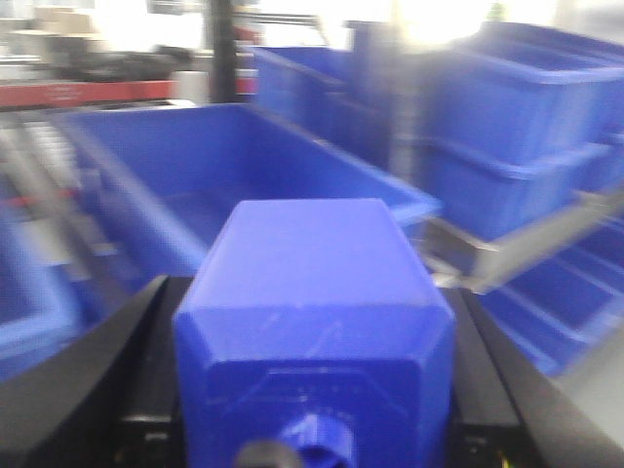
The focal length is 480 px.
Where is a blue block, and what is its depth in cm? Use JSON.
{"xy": [315, 321], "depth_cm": 7.4}
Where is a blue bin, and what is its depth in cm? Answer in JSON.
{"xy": [166, 175], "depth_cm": 89.8}
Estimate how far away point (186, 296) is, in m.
0.08
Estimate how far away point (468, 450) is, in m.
0.07
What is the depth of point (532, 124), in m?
0.79
